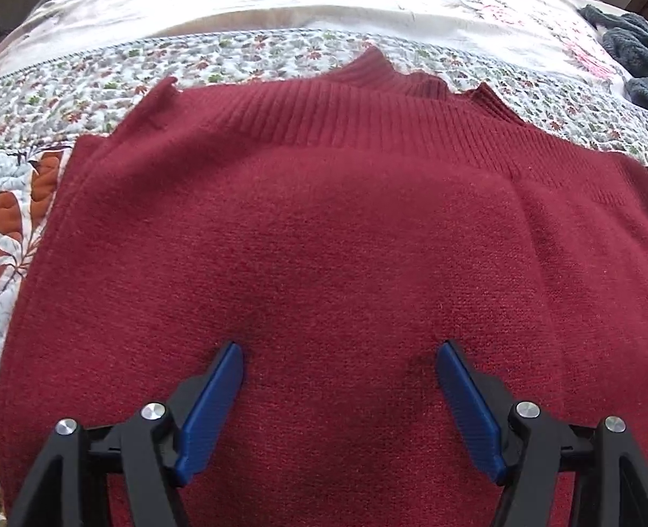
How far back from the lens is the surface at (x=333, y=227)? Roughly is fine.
6in
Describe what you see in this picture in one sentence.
A dark red knit garment with a ribbed band lies spread out over patterned fabrics, with two black gripper fingers with blue pads in front of it.
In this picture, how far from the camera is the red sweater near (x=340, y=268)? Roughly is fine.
5in
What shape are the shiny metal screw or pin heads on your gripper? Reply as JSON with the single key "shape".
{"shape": "round"}
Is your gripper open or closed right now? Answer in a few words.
It is open.
